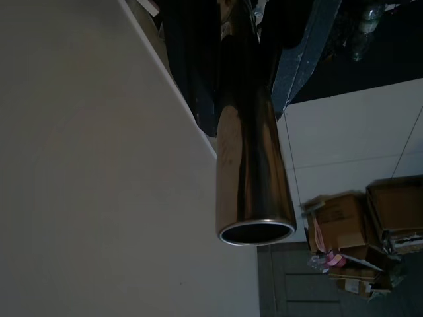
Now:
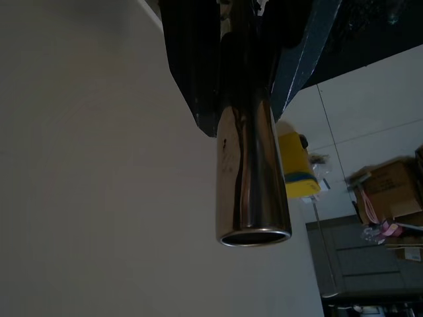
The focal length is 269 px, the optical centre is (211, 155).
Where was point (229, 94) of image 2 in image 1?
on the gripper
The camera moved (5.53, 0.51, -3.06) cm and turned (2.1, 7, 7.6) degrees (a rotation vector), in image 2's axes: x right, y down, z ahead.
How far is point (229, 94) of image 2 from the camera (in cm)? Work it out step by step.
Same point in image 1: it moves with the camera, so can't triangulate
Depth ≈ 7.1 cm
